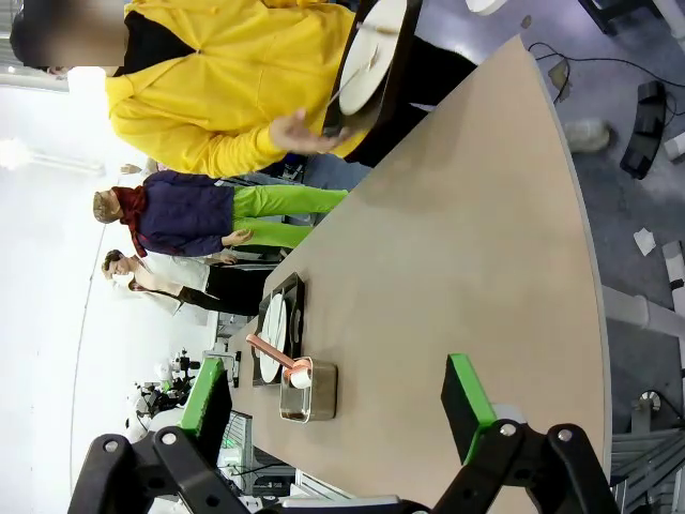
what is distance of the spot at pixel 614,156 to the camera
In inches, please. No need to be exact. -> 42in.
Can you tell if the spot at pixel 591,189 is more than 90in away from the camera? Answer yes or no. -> No.
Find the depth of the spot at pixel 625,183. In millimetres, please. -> 1011mm.
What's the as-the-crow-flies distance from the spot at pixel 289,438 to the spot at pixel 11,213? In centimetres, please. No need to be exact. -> 537cm.
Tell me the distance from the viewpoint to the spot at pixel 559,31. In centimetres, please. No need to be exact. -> 128cm.
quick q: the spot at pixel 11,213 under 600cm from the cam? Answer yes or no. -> Yes.
